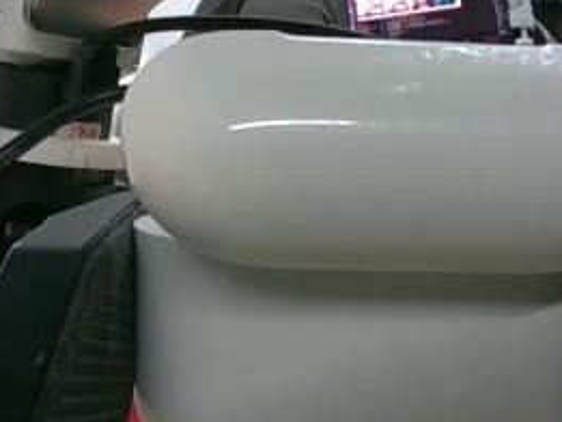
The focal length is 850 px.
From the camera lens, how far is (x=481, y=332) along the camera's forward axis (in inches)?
3.37

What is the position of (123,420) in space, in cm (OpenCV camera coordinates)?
(-1.6, 2.1, 8.6)

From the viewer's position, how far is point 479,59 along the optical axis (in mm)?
81

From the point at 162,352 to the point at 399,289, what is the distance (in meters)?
0.03

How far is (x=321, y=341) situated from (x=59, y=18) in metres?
0.23

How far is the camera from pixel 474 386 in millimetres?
86

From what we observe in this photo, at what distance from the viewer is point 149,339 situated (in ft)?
0.29

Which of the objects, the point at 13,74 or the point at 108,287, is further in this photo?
the point at 13,74

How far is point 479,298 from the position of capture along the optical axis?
0.282ft

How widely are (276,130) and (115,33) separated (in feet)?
0.77

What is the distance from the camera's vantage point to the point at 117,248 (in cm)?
8.4

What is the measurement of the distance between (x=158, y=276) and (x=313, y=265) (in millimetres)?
17

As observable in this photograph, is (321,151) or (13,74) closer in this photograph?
(321,151)

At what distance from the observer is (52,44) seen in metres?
0.29

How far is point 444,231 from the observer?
78mm

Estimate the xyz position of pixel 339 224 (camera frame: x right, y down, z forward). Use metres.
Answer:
(0.005, 0.001, 0.078)

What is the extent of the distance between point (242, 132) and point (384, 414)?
0.03 metres

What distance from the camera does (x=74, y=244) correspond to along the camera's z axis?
0.08 meters

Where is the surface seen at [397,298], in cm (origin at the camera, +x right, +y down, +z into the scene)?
(1.2, 0.9, 8.6)

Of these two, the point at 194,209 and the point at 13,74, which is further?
the point at 13,74
